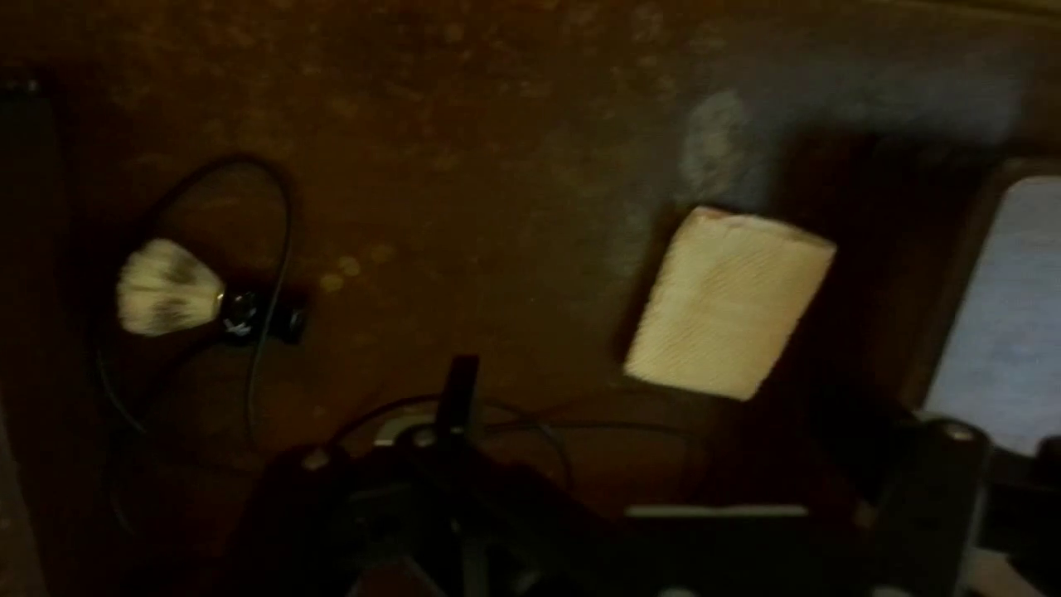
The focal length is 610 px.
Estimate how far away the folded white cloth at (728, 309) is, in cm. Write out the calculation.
True span ≈ 14.5 cm
Opposite edges: (696, 392), (764, 218)
Apparent span = √((764 - 696)² + (392 - 218)²) = 187 px
Distance from the camera = focal length × true span / apparent span = 610 × 14.5 / 187 = 47.3 cm
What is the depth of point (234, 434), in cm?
44.6
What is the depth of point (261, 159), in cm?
38.0
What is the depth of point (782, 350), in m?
0.478
